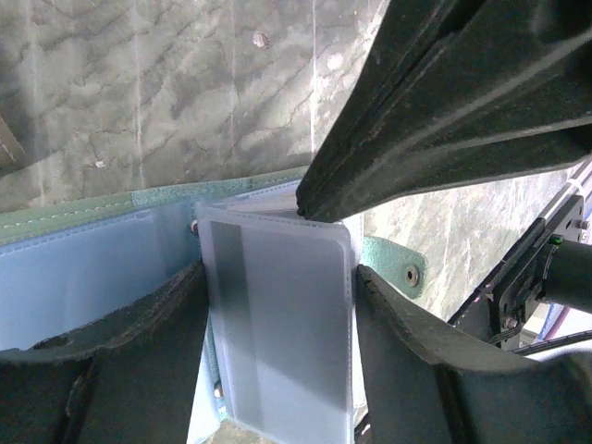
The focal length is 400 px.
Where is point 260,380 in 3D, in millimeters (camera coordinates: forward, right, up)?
(143, -13, -57)

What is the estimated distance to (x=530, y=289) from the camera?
365 mm

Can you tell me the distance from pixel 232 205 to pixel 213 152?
0.03m

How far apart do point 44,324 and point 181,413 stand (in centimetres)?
5.0

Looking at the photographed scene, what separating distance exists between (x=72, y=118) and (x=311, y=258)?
8.2 centimetres

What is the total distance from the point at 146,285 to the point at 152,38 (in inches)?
3.18

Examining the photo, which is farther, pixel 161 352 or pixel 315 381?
pixel 315 381

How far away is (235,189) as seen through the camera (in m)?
0.16

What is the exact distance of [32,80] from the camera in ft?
0.36

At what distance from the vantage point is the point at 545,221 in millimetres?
389

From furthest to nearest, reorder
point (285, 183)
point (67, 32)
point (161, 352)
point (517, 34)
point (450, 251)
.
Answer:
1. point (450, 251)
2. point (285, 183)
3. point (67, 32)
4. point (161, 352)
5. point (517, 34)

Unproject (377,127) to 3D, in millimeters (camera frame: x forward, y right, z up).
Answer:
(90, 18, 21)

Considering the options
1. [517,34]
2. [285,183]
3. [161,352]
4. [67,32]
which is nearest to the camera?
[517,34]

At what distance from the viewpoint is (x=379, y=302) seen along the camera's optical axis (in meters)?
0.10

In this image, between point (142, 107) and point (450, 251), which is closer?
point (142, 107)

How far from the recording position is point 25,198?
0.11 metres

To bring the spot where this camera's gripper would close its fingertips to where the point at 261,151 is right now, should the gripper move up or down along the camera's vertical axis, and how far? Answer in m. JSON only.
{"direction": "up", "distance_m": 0.047}

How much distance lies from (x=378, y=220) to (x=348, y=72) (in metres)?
0.08

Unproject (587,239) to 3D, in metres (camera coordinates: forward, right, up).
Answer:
(0.481, 0.358, -0.021)

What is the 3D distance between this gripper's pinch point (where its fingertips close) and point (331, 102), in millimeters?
83

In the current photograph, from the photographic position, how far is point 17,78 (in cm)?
10.8

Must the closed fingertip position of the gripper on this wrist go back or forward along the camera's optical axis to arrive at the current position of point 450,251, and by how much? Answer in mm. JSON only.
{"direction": "forward", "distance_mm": 132}

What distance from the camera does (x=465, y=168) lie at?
112 millimetres

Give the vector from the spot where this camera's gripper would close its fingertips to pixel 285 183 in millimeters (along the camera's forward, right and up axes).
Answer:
(17, 0, 34)

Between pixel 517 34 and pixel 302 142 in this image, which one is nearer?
pixel 517 34

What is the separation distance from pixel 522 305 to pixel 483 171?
11.95 inches

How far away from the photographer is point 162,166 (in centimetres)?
13.8
